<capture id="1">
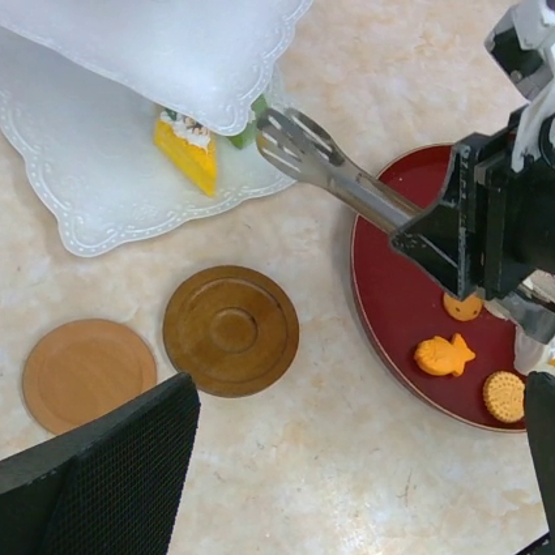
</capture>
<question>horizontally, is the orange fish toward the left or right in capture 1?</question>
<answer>Right</answer>
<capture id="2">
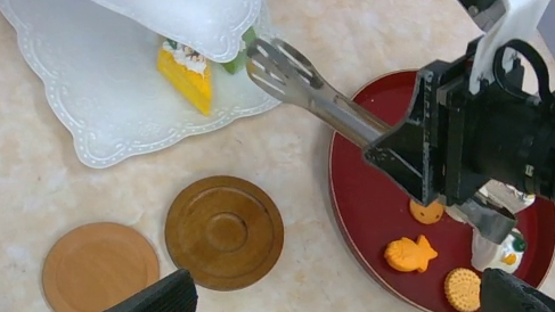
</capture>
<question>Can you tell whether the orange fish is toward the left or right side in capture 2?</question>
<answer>Right</answer>
